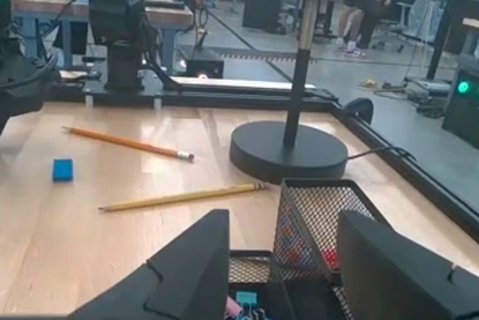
1. how far left or right do the fingers have to go to be in line with the small blue eraser @ column 61, row 168
Use a full sentence.
Lining my fingers up with the small blue eraser @ column 61, row 168 takes a sideways move of 20.2 cm to the left.
2. How much distance separates the camera from the small blue eraser @ column 61, row 168? Use a full sentence.
The photo places the small blue eraser @ column 61, row 168 at a depth of 48.2 cm.
